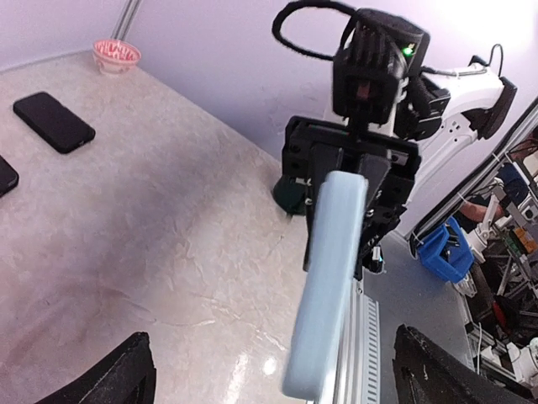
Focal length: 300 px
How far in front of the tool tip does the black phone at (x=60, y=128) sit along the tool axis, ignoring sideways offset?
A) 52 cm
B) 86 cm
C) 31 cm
C
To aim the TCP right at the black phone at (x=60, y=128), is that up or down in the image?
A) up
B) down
A
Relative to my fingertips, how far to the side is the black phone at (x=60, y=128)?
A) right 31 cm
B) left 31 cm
B
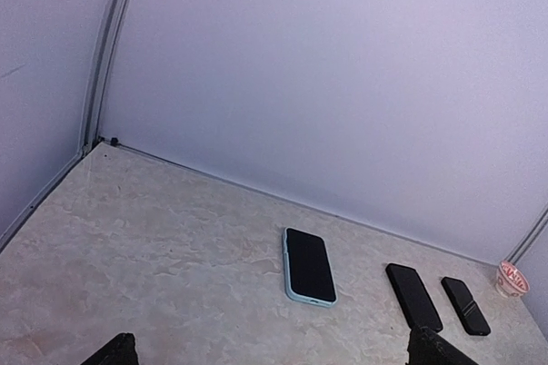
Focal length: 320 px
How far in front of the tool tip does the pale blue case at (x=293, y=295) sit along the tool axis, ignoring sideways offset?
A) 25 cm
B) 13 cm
A
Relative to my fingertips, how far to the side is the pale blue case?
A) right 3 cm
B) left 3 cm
A
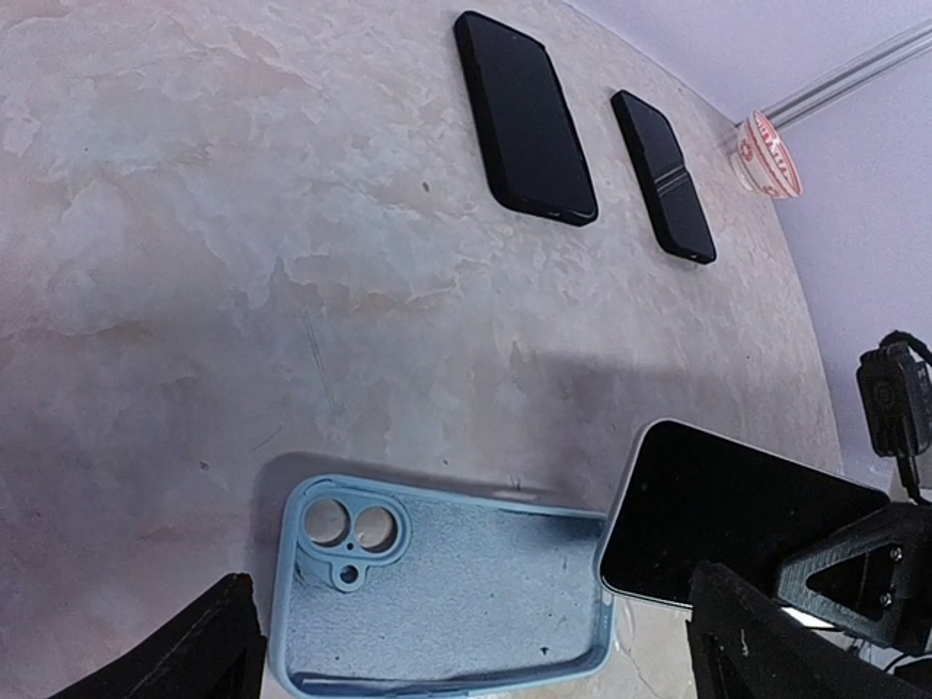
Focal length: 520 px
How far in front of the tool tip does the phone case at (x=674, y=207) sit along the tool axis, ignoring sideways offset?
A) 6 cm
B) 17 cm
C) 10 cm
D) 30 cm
D
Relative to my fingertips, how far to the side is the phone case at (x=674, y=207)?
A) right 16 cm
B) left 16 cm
A
